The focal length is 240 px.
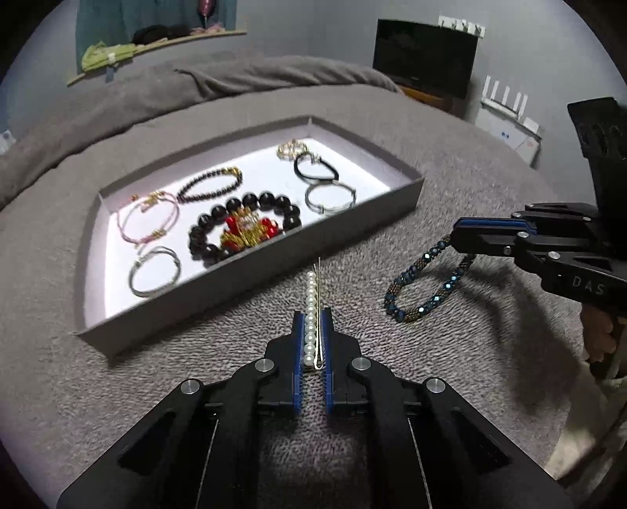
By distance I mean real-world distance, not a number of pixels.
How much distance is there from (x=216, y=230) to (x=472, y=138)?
0.56 meters

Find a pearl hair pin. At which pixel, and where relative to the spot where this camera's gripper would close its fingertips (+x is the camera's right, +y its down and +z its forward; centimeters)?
[312, 309], offset (-0.1, -0.5, 1.0)

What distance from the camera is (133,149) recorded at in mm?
323

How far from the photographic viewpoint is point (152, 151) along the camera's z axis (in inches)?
12.07

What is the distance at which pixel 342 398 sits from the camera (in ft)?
0.22

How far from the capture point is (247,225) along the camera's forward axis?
0.18 meters

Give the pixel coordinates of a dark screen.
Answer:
(425, 57)

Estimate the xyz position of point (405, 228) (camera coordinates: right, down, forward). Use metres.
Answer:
(0.078, -0.025, 0.194)

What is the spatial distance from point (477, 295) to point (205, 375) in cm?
18.9

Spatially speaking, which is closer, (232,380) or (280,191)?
(232,380)

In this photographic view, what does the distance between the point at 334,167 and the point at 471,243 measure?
17.5 cm

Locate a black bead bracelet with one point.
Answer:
(243, 225)

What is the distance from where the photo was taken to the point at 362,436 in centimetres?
9.4

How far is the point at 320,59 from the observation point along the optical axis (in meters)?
0.63

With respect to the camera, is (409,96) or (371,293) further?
(409,96)

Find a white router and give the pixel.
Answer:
(510,114)

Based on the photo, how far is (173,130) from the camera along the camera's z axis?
36.8cm

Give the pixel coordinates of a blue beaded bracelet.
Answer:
(423, 286)

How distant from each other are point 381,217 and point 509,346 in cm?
14.3

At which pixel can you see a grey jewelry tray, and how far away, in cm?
[408, 196], 19.3 cm

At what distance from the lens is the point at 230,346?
0.418ft

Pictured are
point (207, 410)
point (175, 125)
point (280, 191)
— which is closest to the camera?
point (207, 410)

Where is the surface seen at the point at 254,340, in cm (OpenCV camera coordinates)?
(-3.5, 4.7, 13.1)
